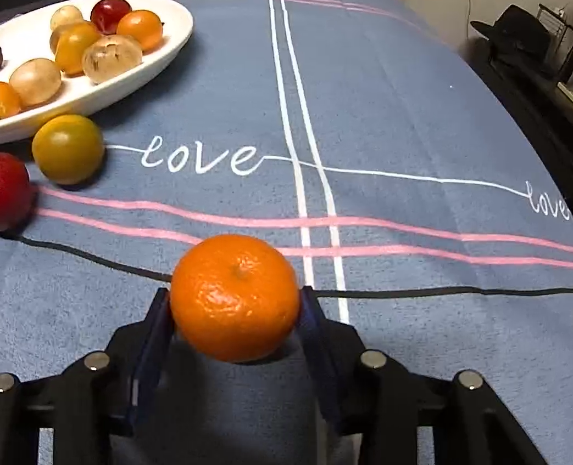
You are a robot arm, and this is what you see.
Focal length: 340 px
Operator: Report the depth value at the spot at column 179, row 180. (Unit: mm)
Robot: 164 millimeters
Operator: Would you say the spot at column 290, row 359 or the spot at column 269, row 81 is farther from the camera?
Robot: The spot at column 269, row 81
Operator: Which is closer to where the photo was taken from, the spot at column 111, row 291 or the spot at column 523, row 226?
Robot: The spot at column 111, row 291
Operator: What's the spatial distance between the spot at column 179, row 180 and the spot at column 211, row 136 (mm)?
Robot: 35 millimeters
Operator: Determine the distance from the spot at column 111, row 291 to the spot at column 290, row 359. (Unit: mm)
Robot: 78 millimeters
Operator: Determine whether the spot at column 490, row 170 is located at a distance greater than 80 millimeters from the camera.
Robot: Yes
